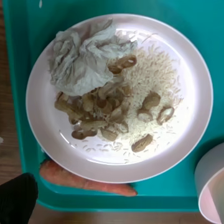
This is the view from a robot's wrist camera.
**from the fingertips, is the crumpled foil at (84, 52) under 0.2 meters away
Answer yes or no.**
yes

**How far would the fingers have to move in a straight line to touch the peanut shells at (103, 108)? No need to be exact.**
4 inches

